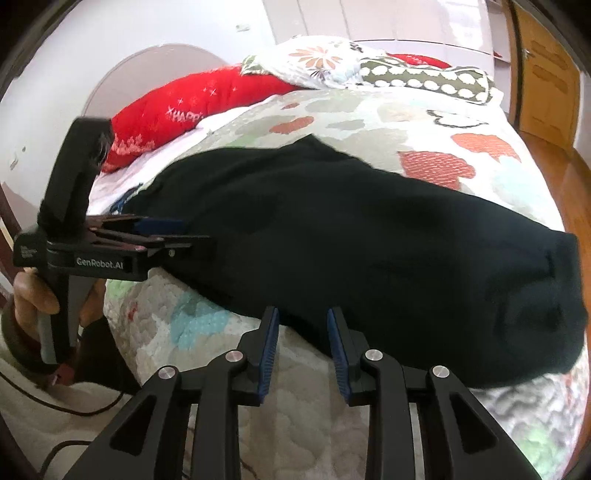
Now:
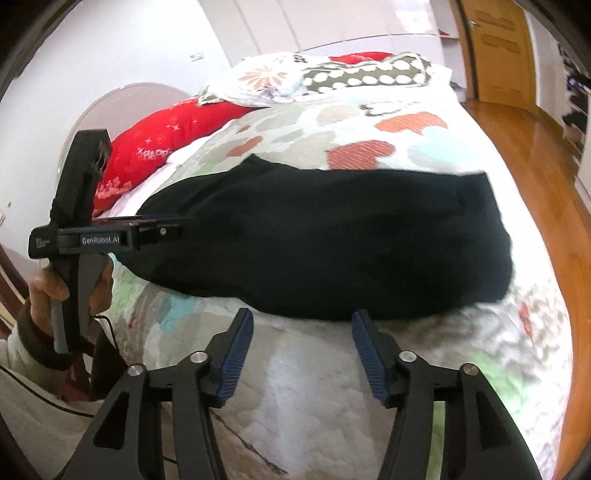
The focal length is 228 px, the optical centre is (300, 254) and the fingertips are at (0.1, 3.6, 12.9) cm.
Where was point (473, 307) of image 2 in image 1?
[542, 377]
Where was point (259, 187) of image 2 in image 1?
[326, 177]
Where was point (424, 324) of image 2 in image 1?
[502, 391]
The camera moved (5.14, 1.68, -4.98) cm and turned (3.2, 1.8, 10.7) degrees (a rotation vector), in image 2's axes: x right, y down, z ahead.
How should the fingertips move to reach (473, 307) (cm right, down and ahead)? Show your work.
Same point in image 1: (542, 377)
Lens distortion: too large to triangulate
Depth ≈ 11.6 cm
Right of the camera ≈ 11.4 cm
Down from the camera ≈ 3.5 cm
From the fingertips = (right, down, depth) - fingertips = (11.4, 3.5, 11.6) - (0.1, 3.6, 12.9) = (11.3, -0.1, -1.3) cm
Between the fingers? no
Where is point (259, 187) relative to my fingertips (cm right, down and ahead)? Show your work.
Same point in image 1: (326, 177)
Lens distortion: small
Corrected for the turn = (326, 177) rotated by (-3.2, -1.8, -10.7) degrees = (305, 188)
Parallax in x = 305 - 259 = 46 px
Pixels from centre = 305 - 300 = 5 px
Depth = (focal length * move right - pixels from centre * move ahead) / parallax = (228 * 5.14 - 5 * (-4.98)) / 46 = (1171.92 - (-24.9)) / 46 = 1196.82 / 46 = 26.0 cm
Right of the camera ≈ -4.9 cm
Down from the camera ≈ -7.9 cm
From the fingertips = (right, down, depth) - fingertips = (-4.9, -7.9, 26.0) - (0.1, 3.6, 12.9) = (-5.0, -11.5, 13.1) cm
Between the fingers? no
